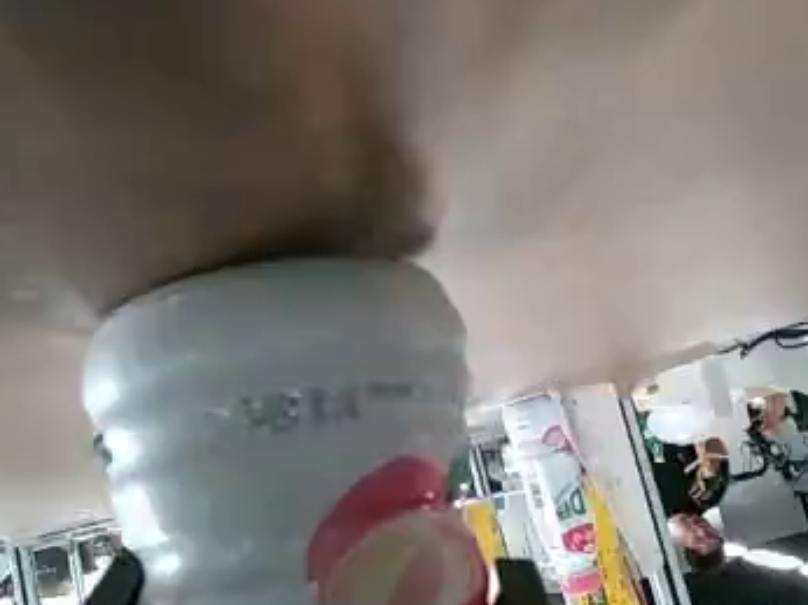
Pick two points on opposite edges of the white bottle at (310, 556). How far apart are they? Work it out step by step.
Physical span ~ 4.3 cm
Opposite edges: (149, 573), (472, 541)
Span in the image = sqrt((472 - 149)**2 + (573 - 541)**2) = 325 px
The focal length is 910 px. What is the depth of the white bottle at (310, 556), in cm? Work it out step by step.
Depth = focal length * physical span / span in the image = 910 * 4.3 / 325 = 12.0 cm
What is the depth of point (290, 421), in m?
0.11
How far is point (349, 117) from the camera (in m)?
0.09
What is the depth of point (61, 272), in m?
0.11
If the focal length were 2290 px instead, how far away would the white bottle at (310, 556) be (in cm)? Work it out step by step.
Depth = focal length * physical span / span in the image = 2290 * 4.3 / 325 = 30.3 cm
